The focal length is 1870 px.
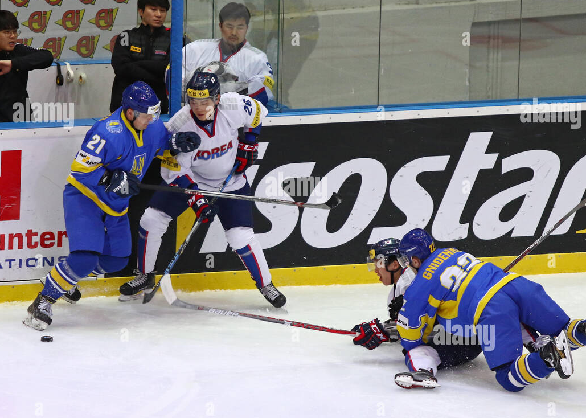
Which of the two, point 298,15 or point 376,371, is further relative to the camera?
point 298,15

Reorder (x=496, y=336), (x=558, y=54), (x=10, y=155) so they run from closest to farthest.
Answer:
(x=496, y=336)
(x=10, y=155)
(x=558, y=54)

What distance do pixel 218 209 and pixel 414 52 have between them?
2.76m

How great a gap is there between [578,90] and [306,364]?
4.24 metres

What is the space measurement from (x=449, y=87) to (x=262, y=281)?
7.31 ft

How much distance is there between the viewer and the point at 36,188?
9.98 metres

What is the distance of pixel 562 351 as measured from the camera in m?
7.23

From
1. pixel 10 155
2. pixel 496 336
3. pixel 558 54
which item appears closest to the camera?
pixel 496 336

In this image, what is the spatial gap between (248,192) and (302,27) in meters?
1.51

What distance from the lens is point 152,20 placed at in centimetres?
1064

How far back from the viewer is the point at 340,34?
12253 millimetres

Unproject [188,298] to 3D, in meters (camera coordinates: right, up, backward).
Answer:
(-0.60, -0.51, -10.67)

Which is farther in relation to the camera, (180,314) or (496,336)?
(180,314)

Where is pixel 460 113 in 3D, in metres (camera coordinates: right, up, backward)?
(1.02, 0.58, -11.35)

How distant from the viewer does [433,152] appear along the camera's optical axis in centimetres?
1128

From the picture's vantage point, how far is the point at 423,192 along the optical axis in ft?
36.9

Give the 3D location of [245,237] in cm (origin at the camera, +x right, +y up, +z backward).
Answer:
(-26, -16, -1016)

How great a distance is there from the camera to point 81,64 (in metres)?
14.8

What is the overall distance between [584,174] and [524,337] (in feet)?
11.9

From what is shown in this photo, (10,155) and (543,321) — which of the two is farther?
(10,155)

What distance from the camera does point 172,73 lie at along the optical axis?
10.6m

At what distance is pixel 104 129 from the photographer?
29.9 feet

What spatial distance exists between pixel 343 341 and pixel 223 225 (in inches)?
50.9
